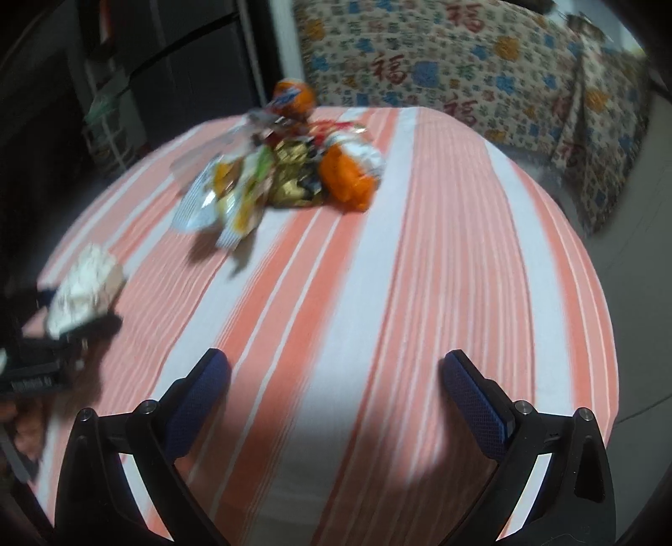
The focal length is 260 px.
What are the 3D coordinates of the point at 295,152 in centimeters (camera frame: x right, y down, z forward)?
(-3.2, -10.0, 18.9)

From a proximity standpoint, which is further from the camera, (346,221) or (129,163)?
(129,163)

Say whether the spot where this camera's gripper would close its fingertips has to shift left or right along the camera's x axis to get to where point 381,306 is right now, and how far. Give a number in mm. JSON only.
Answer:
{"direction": "right", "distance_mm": 22}

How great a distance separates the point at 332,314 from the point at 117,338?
15.2 centimetres

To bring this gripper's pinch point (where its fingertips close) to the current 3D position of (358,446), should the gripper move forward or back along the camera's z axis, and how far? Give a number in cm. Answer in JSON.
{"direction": "back", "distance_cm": 4.1}

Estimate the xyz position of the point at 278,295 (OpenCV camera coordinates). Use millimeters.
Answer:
(-31, 10, 139)

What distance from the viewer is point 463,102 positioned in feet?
2.021

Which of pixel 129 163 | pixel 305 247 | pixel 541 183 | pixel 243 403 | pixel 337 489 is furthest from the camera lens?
pixel 129 163

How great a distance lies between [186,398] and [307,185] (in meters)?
0.157

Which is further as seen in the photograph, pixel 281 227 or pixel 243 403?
pixel 281 227

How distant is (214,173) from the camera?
0.460ft

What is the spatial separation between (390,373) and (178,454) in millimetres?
91

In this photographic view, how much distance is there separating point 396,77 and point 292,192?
774 millimetres

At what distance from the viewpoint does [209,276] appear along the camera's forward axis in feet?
0.503

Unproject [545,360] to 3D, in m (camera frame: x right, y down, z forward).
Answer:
(0.106, 0.042, 0.092)

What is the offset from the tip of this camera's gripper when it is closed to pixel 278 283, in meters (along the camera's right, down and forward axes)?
(-0.034, -0.033, 0.015)

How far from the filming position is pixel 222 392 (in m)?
0.107

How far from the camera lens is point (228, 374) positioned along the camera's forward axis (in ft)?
0.361

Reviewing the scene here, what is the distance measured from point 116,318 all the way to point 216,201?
4.74 inches

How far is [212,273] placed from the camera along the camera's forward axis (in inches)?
6.09

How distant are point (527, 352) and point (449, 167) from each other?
0.173 m

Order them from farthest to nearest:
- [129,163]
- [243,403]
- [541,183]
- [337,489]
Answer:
[129,163]
[541,183]
[243,403]
[337,489]

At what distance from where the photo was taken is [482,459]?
0.244 ft

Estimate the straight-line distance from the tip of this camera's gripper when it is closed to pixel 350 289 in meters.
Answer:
0.031

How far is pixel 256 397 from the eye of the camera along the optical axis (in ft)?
0.345

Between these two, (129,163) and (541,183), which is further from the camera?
(129,163)

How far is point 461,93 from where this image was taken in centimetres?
59.0
